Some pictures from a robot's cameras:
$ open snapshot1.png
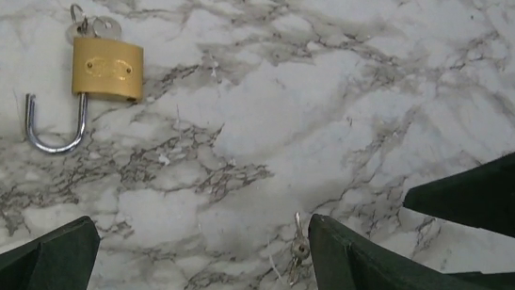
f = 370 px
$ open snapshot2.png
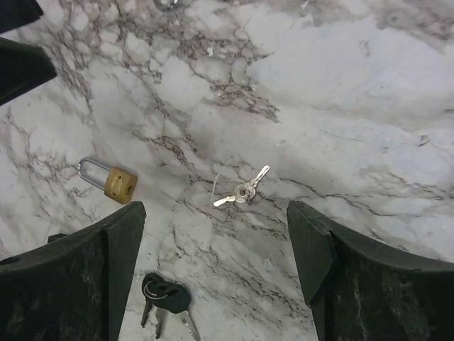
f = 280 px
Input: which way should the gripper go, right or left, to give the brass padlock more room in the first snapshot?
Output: right
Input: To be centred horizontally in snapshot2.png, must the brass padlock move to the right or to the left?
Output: right
